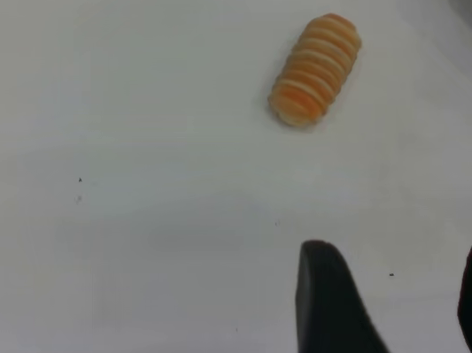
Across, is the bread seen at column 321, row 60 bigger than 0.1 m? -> no
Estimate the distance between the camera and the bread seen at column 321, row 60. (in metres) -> 0.551 m
